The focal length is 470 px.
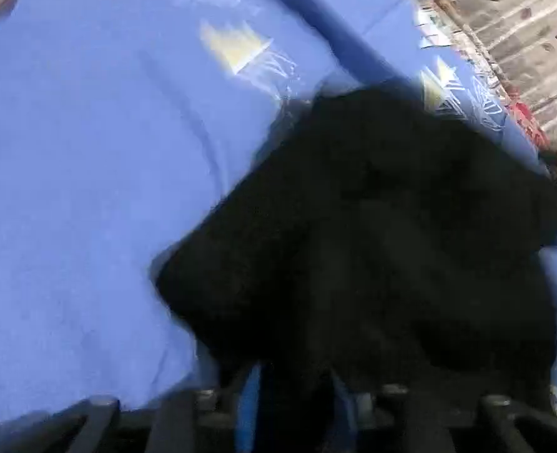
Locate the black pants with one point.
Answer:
(372, 230)

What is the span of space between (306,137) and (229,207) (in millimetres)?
51

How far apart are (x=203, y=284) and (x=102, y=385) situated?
2.07 inches

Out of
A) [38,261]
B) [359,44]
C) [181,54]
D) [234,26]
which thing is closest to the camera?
[38,261]

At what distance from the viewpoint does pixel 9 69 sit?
0.587 feet

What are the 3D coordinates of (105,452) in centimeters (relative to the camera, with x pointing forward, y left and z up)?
(7.6, 3.3, -4.2)

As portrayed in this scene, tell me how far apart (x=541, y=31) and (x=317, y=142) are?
1313 millimetres

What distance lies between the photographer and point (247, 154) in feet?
0.92

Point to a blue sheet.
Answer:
(29, 218)

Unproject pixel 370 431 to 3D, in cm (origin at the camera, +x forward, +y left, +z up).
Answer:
(9.3, -2.0, -4.4)

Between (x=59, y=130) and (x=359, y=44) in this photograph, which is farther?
(x=359, y=44)

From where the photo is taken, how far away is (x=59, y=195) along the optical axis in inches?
6.74

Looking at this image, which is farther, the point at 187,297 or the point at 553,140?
the point at 553,140

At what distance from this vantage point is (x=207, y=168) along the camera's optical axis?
24.7cm

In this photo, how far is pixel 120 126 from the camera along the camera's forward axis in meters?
0.22

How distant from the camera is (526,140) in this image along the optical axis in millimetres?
693

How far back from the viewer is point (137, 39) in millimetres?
260

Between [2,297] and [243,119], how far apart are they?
7.88 inches

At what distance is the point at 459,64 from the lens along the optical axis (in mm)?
652
